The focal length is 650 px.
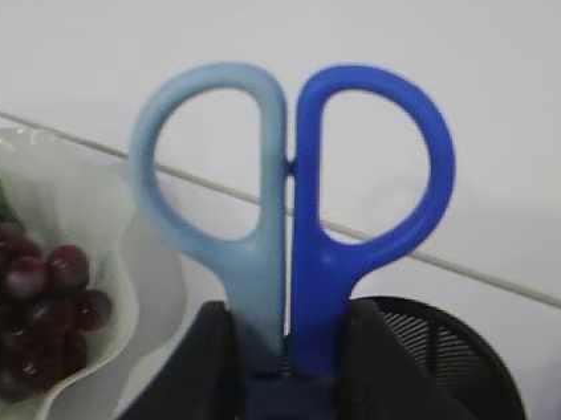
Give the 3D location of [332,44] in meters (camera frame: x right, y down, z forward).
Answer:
(0.036, -0.114, 0.443)

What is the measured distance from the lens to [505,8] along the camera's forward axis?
43.0 cm

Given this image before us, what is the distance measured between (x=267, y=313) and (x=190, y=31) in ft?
1.32

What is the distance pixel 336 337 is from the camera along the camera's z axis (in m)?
0.11

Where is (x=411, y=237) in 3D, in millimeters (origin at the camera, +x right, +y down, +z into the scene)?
(22, 5, 108)

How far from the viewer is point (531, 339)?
30.2cm

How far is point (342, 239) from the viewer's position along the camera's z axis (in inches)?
13.91

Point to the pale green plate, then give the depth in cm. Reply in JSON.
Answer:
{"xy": [108, 241], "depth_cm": 32.4}

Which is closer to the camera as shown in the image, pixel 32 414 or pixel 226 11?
pixel 32 414

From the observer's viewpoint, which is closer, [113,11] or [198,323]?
[198,323]

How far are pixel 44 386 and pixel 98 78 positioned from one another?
0.826 ft

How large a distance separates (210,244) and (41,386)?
20.8 cm

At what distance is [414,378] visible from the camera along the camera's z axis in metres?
0.09

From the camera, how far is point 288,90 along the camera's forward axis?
0.43 m

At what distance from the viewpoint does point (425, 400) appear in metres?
0.08

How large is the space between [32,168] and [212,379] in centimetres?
31.3

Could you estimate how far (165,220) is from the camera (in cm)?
10.9

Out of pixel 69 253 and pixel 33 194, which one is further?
pixel 33 194

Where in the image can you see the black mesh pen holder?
(468,374)
